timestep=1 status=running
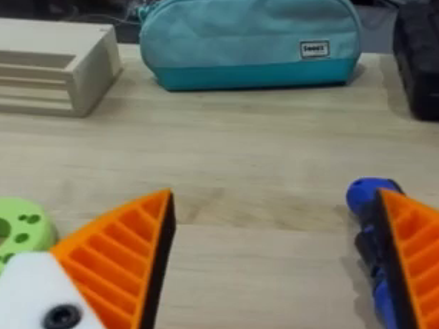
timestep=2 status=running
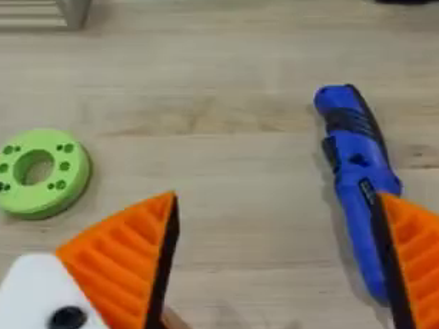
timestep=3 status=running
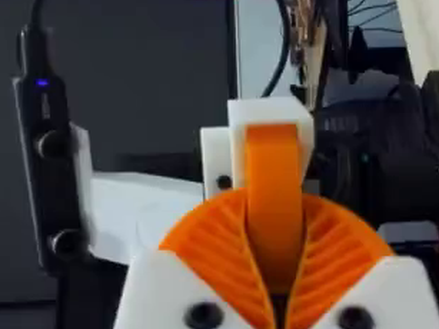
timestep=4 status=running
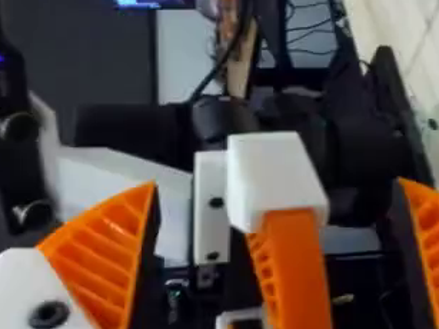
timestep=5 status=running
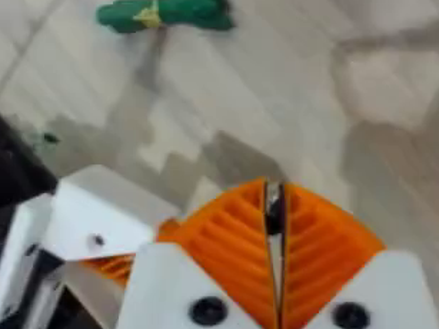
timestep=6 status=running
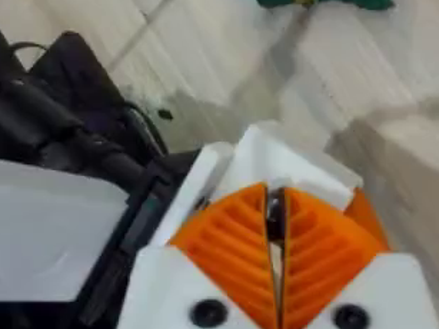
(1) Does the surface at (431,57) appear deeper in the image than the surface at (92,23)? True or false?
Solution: false
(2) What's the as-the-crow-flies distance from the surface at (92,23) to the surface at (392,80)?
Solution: about 26.0 centimeters
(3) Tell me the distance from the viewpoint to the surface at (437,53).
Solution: about 34.7 centimeters
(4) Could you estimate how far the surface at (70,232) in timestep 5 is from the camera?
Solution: about 25.8 centimeters
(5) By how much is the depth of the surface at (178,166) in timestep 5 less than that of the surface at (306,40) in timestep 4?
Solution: 145.3 centimeters
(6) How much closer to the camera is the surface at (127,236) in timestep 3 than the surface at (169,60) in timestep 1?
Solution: 21.8 centimeters
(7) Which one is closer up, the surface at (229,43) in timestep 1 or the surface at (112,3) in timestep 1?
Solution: the surface at (229,43) in timestep 1
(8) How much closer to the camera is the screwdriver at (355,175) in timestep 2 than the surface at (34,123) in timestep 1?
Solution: 11.3 centimeters
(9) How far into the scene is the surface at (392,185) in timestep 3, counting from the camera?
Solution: about 40.8 centimeters
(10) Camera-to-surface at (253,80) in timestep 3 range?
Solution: about 176.7 centimeters
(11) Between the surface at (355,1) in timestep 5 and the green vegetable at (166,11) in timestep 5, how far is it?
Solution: about 13.6 centimeters
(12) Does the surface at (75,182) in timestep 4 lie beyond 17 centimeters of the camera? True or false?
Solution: true
